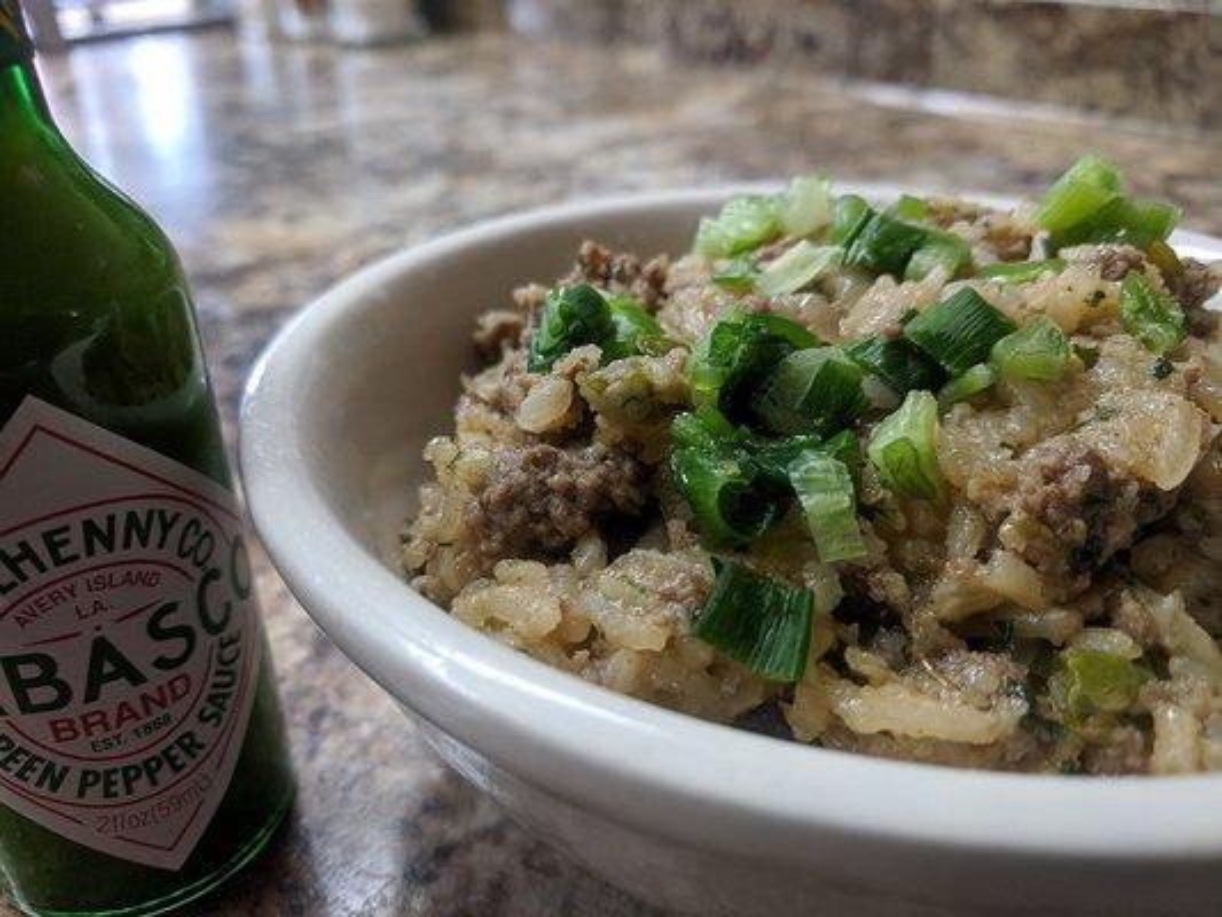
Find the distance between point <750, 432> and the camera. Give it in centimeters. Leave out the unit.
20.6
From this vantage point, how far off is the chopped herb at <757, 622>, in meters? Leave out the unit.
0.189
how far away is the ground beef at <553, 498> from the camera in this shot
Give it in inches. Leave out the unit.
8.1
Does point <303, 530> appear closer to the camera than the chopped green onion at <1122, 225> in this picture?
Yes
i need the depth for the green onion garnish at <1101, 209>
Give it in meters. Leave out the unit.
0.231
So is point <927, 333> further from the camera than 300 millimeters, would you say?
No
